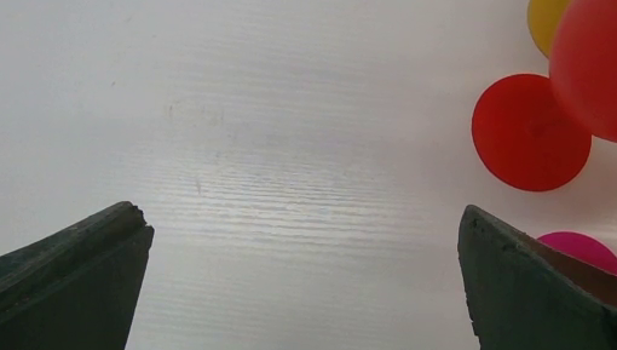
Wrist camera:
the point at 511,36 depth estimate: 33.1 centimetres
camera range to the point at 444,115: 31.9 centimetres
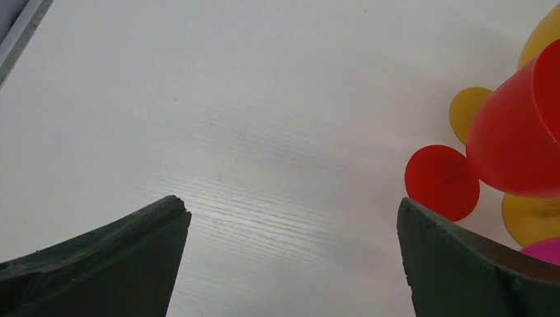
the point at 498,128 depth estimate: 19.0 centimetres
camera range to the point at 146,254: 11.4 centimetres
